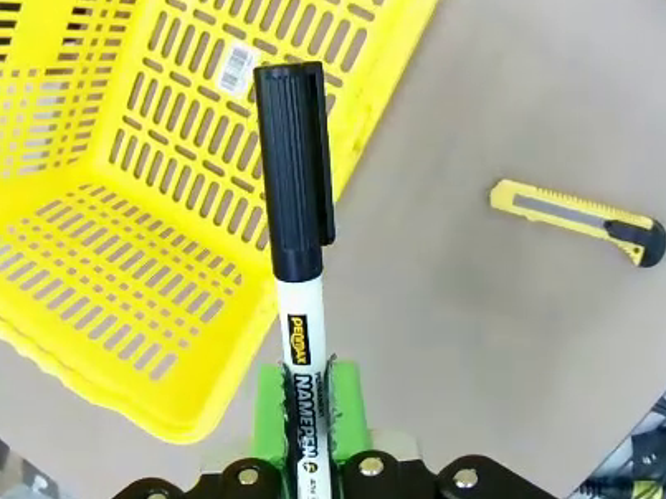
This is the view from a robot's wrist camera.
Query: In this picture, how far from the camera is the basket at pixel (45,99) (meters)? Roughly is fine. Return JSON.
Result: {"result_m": 0.39}
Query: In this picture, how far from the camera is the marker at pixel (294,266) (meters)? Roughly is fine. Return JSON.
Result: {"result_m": 0.13}
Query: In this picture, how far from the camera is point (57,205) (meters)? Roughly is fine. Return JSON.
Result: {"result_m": 0.44}
